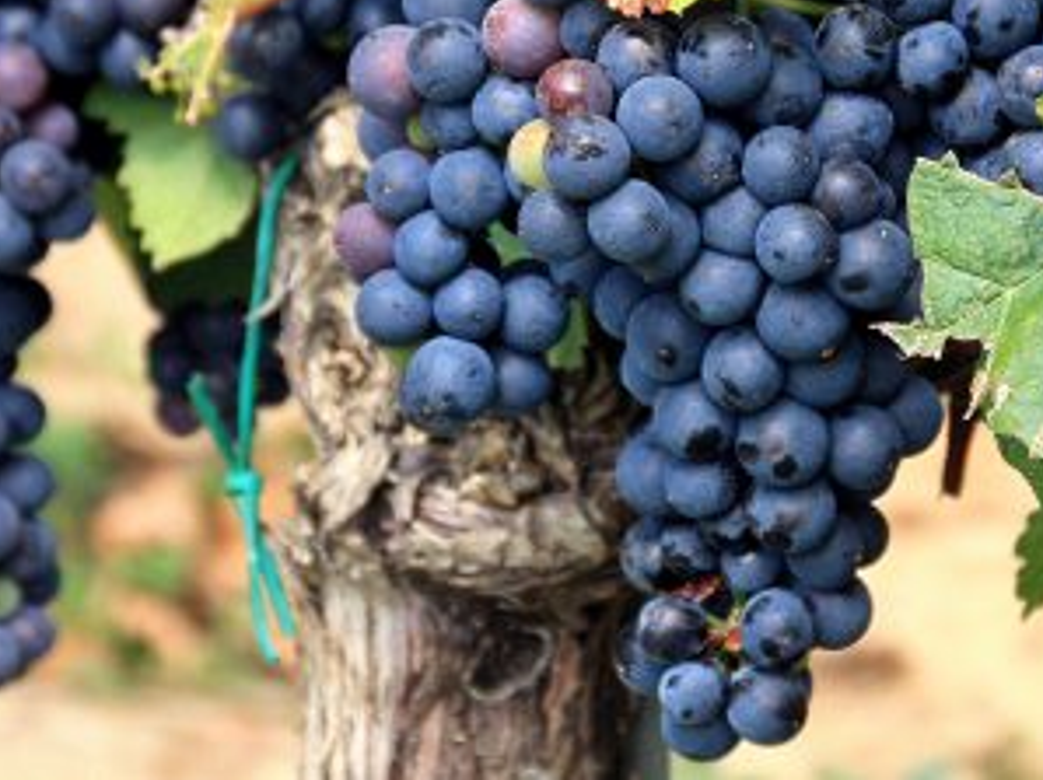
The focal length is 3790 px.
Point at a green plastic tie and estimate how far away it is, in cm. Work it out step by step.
Position in the image: (246, 435)
Opposite edges: (267, 662), (285, 159)
Apparent size = √((285 - 267)² + (662 - 159)²) = 503 px
True size ≈ 10.9 cm
Depth = focal length × true size / apparent size = 3790 × 10.9 / 503 = 82.1 cm
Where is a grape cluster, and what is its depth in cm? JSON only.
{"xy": [715, 239], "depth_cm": 63.7}
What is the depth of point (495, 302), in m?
0.661
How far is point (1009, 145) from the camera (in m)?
0.636
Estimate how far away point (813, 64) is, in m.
0.645
